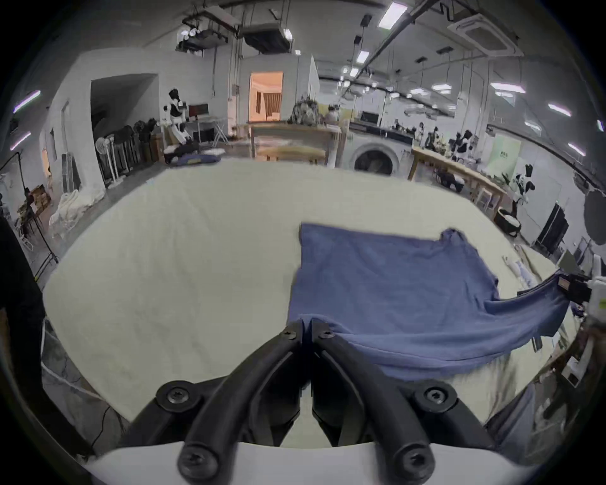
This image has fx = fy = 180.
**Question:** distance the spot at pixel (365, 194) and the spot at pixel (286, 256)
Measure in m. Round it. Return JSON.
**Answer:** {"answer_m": 0.48}

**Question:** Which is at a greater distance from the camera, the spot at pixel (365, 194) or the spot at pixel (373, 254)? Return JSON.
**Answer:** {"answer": "spot at pixel (365, 194)"}

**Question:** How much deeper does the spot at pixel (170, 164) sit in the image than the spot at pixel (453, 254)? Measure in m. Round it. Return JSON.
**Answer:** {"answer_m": 2.29}

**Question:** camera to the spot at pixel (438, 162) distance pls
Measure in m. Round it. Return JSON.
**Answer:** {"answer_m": 1.23}

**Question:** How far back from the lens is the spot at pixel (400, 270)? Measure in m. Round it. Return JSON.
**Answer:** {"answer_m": 0.38}

